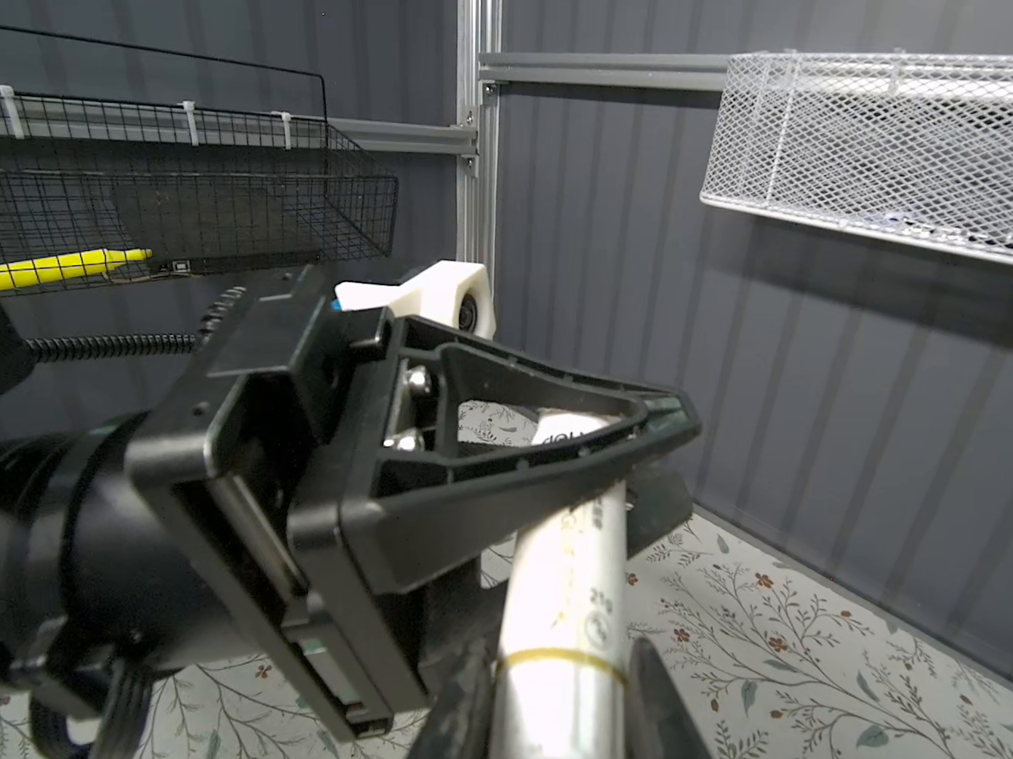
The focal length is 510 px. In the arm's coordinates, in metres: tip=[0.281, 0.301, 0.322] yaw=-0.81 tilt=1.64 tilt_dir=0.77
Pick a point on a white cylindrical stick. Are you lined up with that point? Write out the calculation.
White cylindrical stick: at (558, 744)
Where the gripper would land if it went straight down: (554, 666)
Offset right in the image ≈ 0.000 m
Offset up in the image ≈ -0.016 m
Image right, in the arm's axes = (cos(yaw), sin(yaw)) = (cos(-0.81), sin(-0.81)) = (0.689, -0.724)
Image up, in the arm's axes = (-sin(yaw), cos(yaw)) = (0.724, 0.689)
Move = offset right × image right + offset up × image up = 0.000 × (0.689, -0.724) + (-0.016) × (0.724, 0.689) = (-0.012, -0.011) m
Target = tip + move = (0.281, 0.301) + (-0.012, -0.011) = (0.269, 0.290) m
Distance to move = √((-0.012)² + (-0.011)²) = 0.016 m
Lined up (within 0.02 m)? 0.016 < 0.02, so yes
